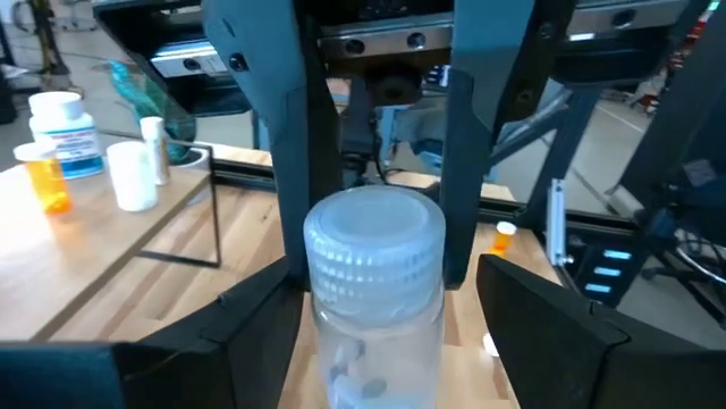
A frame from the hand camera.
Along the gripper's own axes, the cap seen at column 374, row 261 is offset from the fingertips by 0.8cm left, 1.5cm up and 2.1cm back.
